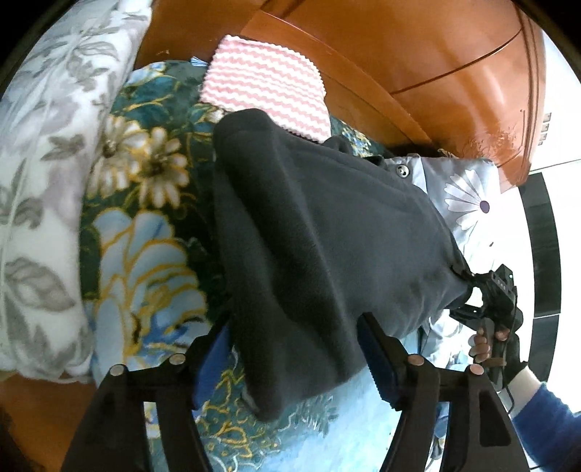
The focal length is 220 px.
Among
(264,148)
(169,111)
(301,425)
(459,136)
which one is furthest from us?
(459,136)

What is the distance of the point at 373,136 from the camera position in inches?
20.08

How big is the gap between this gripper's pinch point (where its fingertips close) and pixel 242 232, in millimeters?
57

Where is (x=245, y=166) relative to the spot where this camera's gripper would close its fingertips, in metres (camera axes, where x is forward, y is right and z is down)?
(0.001, -0.031, -0.089)

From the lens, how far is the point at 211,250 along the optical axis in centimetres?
20.7

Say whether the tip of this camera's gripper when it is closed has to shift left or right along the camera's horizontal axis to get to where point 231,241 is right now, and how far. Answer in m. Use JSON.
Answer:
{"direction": "left", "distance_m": 0.039}

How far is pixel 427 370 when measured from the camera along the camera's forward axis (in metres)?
0.06

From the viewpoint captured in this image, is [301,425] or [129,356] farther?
[301,425]

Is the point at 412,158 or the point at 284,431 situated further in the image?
the point at 412,158

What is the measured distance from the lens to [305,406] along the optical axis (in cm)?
25.2

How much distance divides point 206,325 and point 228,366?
0.173 ft

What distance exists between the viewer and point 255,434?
19.7 centimetres

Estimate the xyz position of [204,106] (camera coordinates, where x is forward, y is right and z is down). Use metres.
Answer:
(0.213, -0.111, -0.177)

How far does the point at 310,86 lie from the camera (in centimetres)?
28.9

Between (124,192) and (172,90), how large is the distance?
144mm

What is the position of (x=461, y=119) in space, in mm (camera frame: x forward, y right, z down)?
(365, 420, -333)

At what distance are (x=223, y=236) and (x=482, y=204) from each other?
0.62 metres

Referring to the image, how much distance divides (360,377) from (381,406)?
0.14 m

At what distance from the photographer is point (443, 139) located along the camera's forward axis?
1.597ft

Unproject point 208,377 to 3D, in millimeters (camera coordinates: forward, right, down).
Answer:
(72, -34, 49)

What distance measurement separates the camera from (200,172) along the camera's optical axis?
20.8 cm

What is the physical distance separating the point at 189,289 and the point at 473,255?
649mm

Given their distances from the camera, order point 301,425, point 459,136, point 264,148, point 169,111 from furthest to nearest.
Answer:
point 459,136, point 301,425, point 169,111, point 264,148

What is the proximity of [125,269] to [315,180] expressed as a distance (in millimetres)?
180

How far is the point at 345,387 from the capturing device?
0.31 m

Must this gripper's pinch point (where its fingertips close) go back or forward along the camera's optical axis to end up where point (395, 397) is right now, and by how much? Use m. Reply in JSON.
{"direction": "back", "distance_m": 0.069}

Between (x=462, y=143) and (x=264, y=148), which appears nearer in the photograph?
(x=264, y=148)
